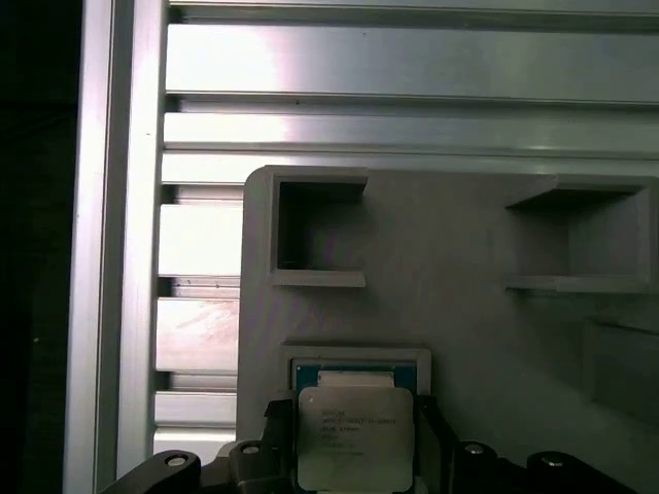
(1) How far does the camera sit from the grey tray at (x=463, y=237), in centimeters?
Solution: 16.9 cm
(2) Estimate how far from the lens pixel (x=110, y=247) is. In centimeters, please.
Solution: 17.5 cm
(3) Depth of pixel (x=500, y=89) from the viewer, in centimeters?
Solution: 17.8 cm
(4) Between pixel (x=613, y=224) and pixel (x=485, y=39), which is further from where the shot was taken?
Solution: pixel (x=485, y=39)
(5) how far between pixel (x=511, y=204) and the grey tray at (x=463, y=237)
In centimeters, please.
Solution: 2.2 cm
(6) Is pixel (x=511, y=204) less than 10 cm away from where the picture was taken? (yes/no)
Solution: no
